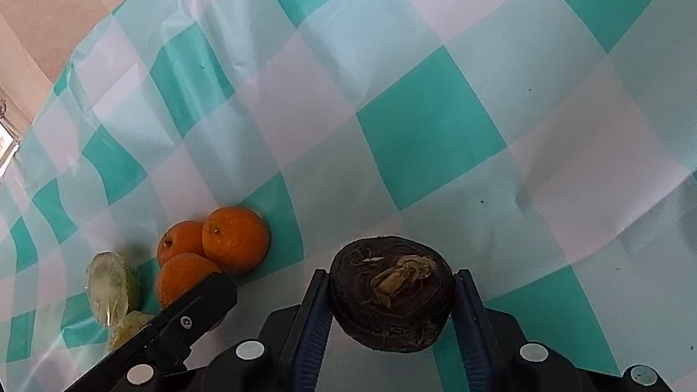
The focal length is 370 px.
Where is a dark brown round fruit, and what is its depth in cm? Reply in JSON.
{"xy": [390, 283], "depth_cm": 10.8}
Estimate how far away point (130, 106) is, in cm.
21.5
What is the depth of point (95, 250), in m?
0.255
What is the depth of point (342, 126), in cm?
19.2
